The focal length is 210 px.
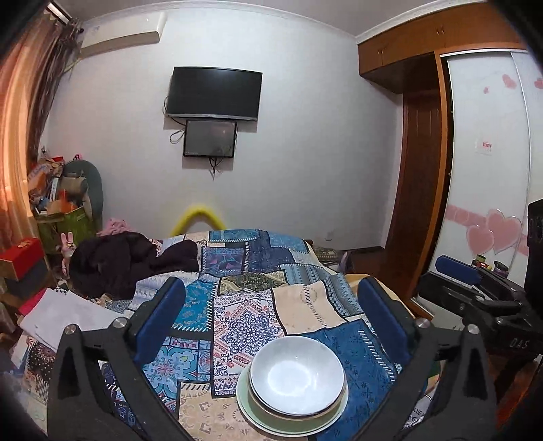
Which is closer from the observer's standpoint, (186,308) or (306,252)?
(186,308)

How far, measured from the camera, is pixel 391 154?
6.461ft

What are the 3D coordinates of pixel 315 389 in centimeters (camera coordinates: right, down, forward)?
(6.6, 25.7, 23.2)

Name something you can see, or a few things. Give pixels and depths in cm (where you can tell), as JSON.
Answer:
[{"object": "patchwork quilt", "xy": [238, 305], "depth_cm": 48.1}, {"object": "white bowl", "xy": [297, 371], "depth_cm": 26.8}, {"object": "pale green plate", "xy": [248, 407]}, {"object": "wooden wardrobe", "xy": [424, 153], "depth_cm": 160.0}]

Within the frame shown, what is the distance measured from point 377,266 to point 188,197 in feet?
6.47

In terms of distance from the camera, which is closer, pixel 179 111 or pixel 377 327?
pixel 377 327

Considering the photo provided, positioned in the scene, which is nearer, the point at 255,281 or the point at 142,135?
the point at 255,281

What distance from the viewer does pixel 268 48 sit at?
130.3 centimetres

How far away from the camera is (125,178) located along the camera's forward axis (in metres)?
1.28

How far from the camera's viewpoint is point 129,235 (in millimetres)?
697

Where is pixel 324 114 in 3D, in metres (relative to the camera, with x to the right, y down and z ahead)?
(0.461, -0.917, 1.621)

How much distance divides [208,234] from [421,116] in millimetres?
2256

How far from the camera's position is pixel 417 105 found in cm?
156.1

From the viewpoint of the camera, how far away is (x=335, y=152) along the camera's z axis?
1.75 meters

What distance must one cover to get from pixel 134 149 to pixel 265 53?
1.29m

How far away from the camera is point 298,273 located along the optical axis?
0.72m

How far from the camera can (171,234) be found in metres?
1.51

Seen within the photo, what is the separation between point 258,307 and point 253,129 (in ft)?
4.48
